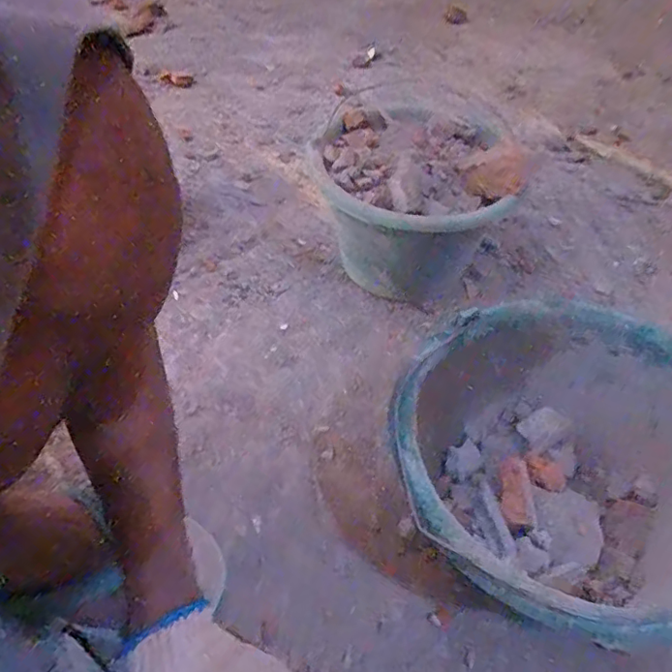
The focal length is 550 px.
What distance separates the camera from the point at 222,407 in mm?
589

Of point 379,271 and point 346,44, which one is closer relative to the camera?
point 379,271

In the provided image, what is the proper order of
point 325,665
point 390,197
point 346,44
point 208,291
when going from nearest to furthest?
point 325,665 < point 390,197 < point 208,291 < point 346,44

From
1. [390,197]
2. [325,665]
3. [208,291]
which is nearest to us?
[325,665]

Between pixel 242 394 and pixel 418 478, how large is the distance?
0.291m

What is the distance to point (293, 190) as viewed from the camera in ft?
2.843

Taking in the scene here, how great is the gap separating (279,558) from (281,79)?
91.7 centimetres

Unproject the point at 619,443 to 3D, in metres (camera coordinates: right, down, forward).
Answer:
(0.242, 0.092, 0.469)

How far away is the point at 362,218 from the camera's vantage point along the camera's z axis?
58.5 centimetres

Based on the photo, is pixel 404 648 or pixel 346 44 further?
pixel 346 44

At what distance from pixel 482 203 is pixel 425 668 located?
0.439m

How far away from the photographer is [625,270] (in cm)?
71.2

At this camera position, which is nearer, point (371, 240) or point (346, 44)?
point (371, 240)

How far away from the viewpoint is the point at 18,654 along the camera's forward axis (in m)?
0.418

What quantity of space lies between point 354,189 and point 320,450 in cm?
27.6

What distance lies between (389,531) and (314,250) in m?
0.393

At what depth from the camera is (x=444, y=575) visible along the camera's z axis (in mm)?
470

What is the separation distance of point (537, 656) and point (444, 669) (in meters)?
0.072

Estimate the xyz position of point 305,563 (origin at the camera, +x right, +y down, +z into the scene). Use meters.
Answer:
(-0.027, 0.199, 0.482)

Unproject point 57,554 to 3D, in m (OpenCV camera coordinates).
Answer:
(-0.224, 0.176, 0.441)

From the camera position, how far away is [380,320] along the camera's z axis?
26.09 inches

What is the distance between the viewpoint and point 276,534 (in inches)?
19.67

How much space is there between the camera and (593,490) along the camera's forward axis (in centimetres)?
47.8
